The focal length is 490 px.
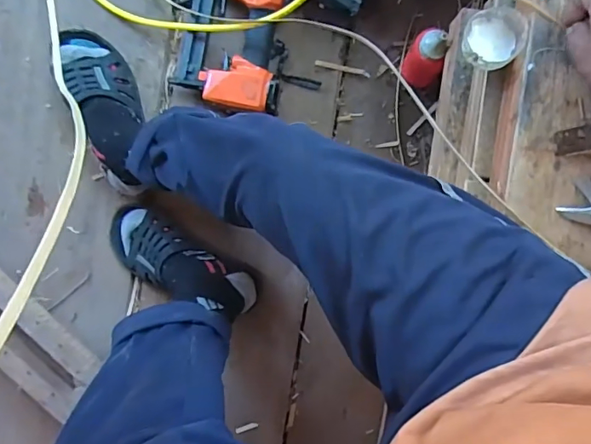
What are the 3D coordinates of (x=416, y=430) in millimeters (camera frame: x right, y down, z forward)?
(82, 140, 331)

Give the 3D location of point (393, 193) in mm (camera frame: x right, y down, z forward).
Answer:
(77, -23, 377)

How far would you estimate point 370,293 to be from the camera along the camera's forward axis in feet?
1.260

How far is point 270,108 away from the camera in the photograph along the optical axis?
27.73 inches

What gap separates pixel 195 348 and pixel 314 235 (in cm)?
22.0

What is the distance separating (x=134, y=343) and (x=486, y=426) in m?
0.408

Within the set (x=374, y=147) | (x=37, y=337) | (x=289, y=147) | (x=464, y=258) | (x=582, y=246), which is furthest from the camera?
(x=374, y=147)

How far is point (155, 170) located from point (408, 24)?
46.2 cm

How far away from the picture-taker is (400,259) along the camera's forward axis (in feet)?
1.206

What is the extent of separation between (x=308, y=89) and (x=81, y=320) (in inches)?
20.05

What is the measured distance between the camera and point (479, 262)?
0.354 metres

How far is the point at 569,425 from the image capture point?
10.71 inches

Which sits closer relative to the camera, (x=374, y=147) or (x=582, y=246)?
(x=582, y=246)

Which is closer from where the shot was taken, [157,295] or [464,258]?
[464,258]

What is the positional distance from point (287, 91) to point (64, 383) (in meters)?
0.515

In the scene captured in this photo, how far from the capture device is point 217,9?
73.2cm

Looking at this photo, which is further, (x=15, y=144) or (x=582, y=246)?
(x=15, y=144)

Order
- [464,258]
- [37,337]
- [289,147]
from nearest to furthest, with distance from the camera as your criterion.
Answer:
1. [464,258]
2. [289,147]
3. [37,337]

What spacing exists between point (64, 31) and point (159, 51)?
0.445 ft

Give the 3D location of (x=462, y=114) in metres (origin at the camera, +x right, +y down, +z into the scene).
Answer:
(0.198, -0.127, 0.567)

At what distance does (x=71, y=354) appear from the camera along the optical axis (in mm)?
688

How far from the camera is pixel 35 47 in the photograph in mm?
766

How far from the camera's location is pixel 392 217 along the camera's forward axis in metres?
0.372
